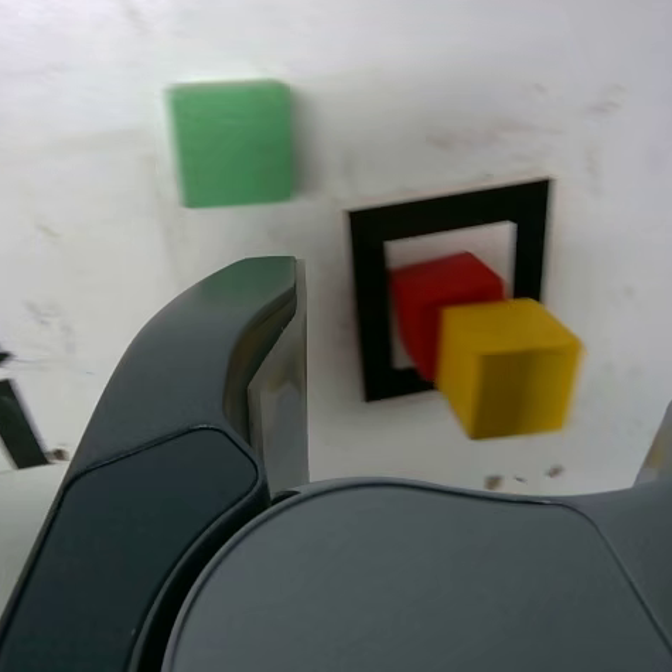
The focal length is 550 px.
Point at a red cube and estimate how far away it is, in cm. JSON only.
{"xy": [439, 306], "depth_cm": 23.1}
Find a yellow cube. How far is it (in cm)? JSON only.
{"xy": [507, 365], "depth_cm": 19.8}
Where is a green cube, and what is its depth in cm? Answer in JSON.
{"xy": [232, 142], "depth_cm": 19.8}
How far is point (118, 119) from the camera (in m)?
0.220
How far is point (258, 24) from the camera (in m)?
0.209
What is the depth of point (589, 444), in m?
0.328
